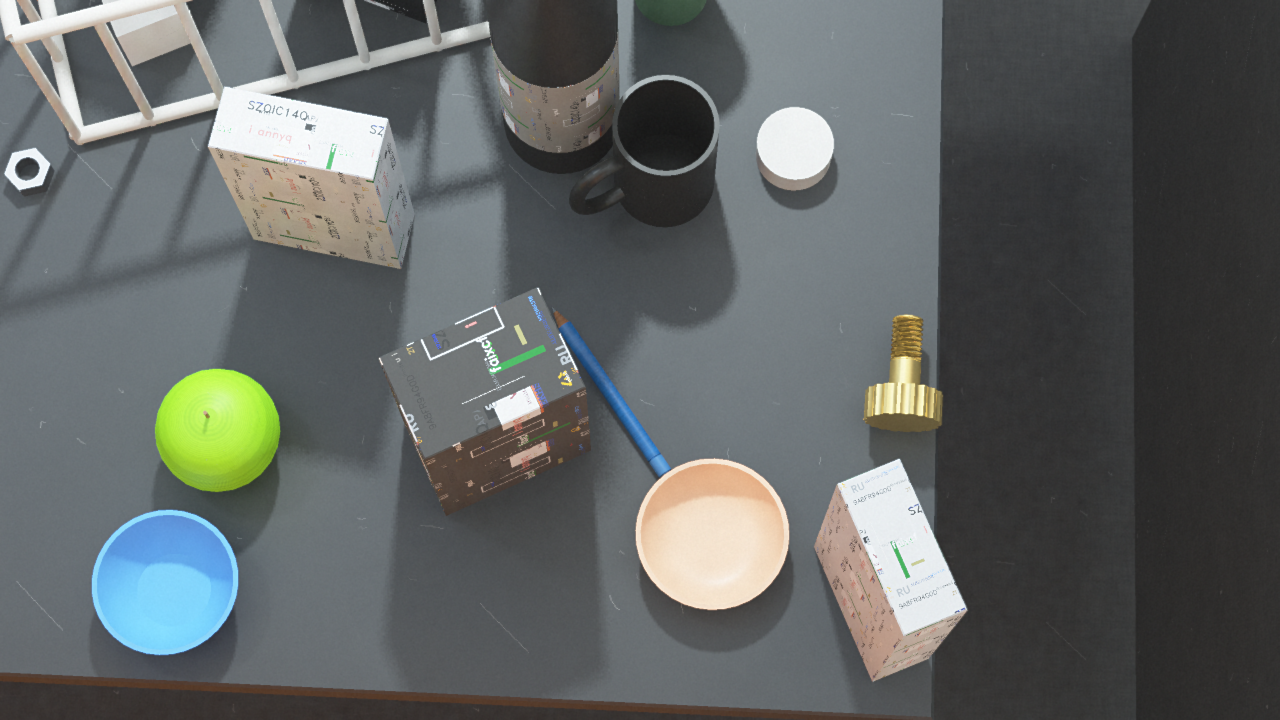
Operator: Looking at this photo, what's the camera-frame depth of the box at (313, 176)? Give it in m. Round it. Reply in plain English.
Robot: The camera is separated from the box at (313, 176) by 1.4 metres.
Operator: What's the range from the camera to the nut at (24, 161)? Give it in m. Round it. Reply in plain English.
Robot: From the viewpoint of this photo, the nut at (24, 161) is 1.6 metres away.
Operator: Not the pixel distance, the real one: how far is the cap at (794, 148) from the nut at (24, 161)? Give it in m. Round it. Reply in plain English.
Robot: The 3D distance between the cap at (794, 148) and the nut at (24, 161) comes to 0.5 metres.
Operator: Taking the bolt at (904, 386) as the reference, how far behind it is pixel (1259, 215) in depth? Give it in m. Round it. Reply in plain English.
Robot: The depth gap between the bolt at (904, 386) and the farther pixel (1259, 215) is 0.5 metres.
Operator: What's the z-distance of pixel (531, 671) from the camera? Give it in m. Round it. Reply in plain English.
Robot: Looking through the camera, pixel (531, 671) is about 1.5 metres away.
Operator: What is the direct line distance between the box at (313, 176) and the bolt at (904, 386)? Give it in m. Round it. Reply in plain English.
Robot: Taking depth into account, the box at (313, 176) and the bolt at (904, 386) are 0.4 metres apart.
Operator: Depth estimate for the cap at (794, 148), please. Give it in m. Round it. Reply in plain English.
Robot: The estimated depth of the cap at (794, 148) from the camera is 1.5 metres.
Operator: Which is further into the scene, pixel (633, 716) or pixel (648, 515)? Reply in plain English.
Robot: In terms of distance to the camera, between pixel (633, 716) and pixel (648, 515) the larger belongs to pixel (633, 716).
